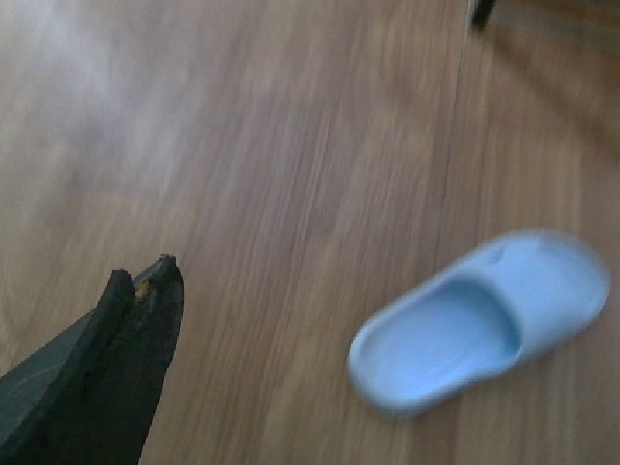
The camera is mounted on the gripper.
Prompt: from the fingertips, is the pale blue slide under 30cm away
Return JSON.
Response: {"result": false}

